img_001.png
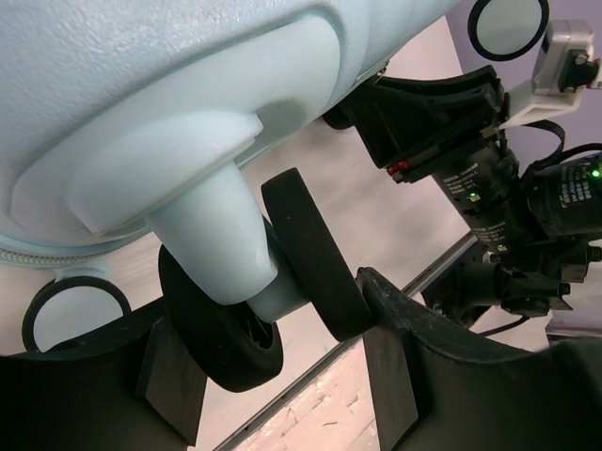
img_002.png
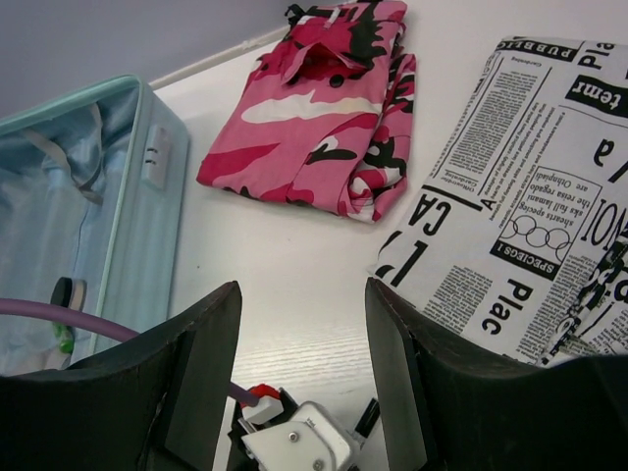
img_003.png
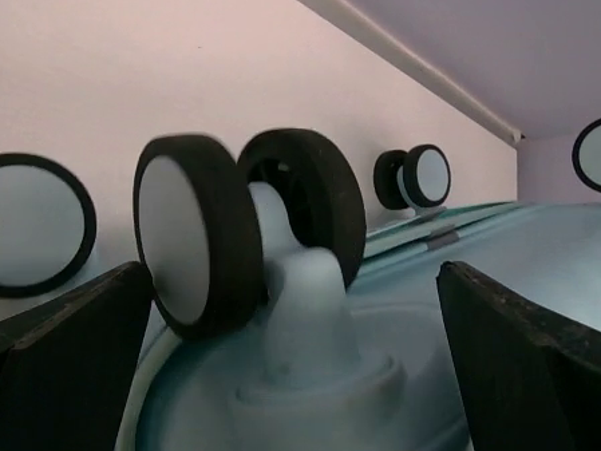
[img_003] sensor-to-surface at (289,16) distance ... 38 cm
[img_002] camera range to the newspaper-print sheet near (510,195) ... 37 cm
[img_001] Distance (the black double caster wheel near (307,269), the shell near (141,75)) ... 6 cm
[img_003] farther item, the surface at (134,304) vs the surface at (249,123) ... The surface at (249,123)
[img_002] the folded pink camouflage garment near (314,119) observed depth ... 49 cm
